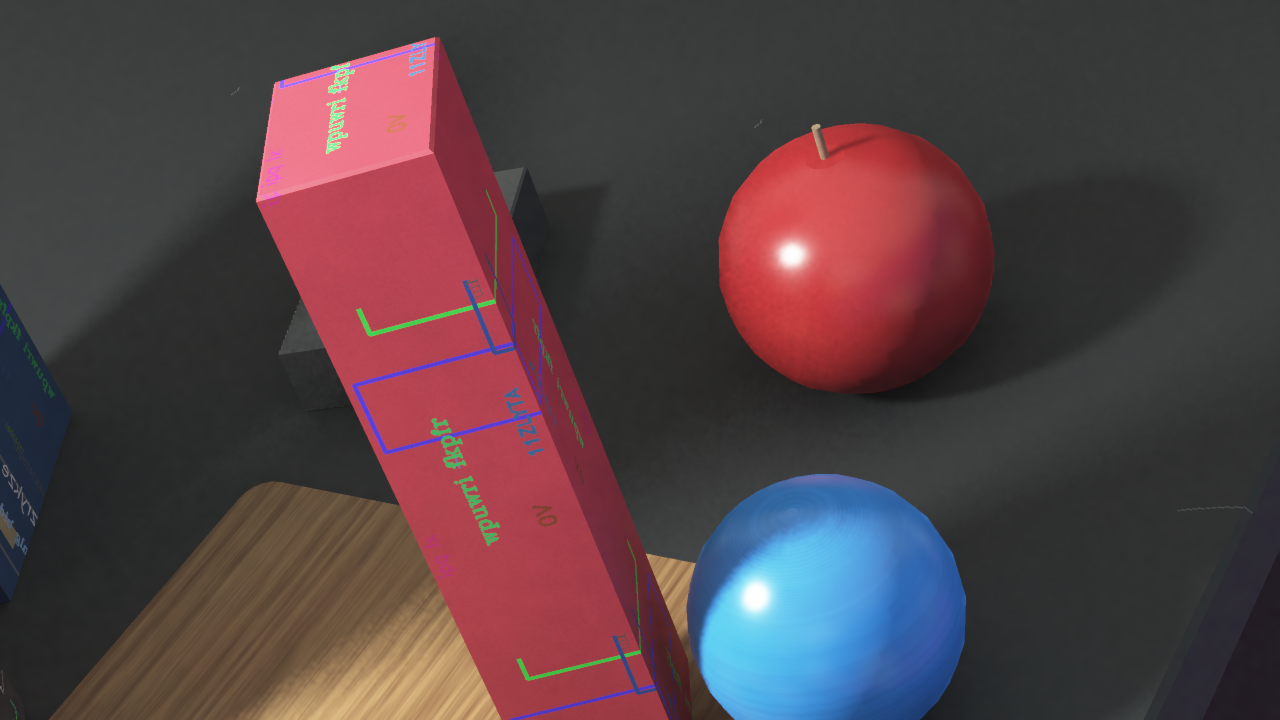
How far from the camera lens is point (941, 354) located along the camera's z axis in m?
0.68

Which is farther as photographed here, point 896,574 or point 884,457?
point 884,457

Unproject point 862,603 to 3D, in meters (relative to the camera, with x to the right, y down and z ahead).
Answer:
(0.050, 0.055, 0.557)

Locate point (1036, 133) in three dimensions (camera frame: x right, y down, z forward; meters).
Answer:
(0.126, -0.072, 0.780)

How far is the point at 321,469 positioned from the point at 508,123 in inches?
7.11

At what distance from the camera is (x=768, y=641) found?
1.836 feet

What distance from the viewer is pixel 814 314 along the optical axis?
2.175 ft

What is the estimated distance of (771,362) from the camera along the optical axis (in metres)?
0.69

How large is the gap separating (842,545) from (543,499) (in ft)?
0.23

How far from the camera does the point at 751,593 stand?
1.846 feet

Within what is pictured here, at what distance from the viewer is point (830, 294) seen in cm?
65.9

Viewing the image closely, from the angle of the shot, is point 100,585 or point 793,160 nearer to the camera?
point 793,160

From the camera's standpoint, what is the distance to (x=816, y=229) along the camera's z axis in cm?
66.0

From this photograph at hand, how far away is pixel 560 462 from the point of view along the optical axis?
53.7 centimetres

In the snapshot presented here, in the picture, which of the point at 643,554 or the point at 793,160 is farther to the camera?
the point at 793,160

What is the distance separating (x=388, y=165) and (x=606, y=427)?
0.816 feet

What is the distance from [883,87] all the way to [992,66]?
3.7 cm

